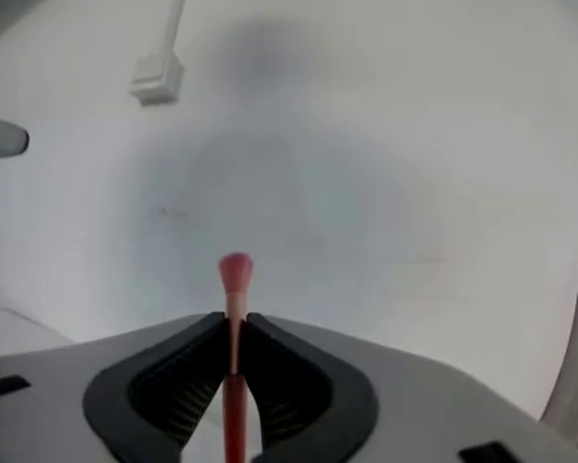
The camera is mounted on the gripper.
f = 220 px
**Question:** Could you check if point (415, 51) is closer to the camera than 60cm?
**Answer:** Yes.

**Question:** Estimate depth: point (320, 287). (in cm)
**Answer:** I'd estimate 34.4cm.

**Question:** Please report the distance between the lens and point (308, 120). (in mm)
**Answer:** About 341mm from the camera.

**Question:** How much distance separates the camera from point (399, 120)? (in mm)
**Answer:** About 342mm from the camera.

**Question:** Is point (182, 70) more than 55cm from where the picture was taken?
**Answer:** No.

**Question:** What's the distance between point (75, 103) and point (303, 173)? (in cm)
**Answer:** Estimated: 56.5cm.

